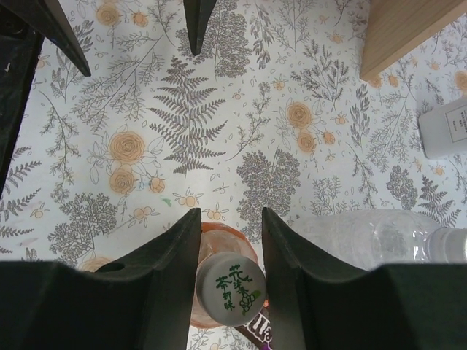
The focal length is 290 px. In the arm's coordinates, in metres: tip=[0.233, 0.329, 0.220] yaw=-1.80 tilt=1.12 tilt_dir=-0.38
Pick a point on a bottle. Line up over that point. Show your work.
Bottle: at (443, 125)
Going straight down, the gripper lands at: (184, 231)
Offset right in the image ≈ 0.377 m
Offset up in the image ≈ 0.159 m
Image right, in the arm's axes = (cos(yaw), sin(yaw)) = (cos(-1.80), sin(-1.80)) = (-0.227, -0.974)
Image up, in the arm's axes = (-sin(yaw), cos(yaw)) = (0.974, -0.227)
Move = offset right × image right + offset up × image up = 0.377 × (-0.227, -0.974) + 0.159 × (0.974, -0.227) = (0.069, -0.403) m
Goal = tip + move = (0.233, 0.329) + (0.069, -0.403) = (0.302, -0.074) m
Length of the move = √(0.069² + (-0.403)²) = 0.409 m
Lined up to begin with (within 0.02 m)? 0.409 ≥ 0.02, so no
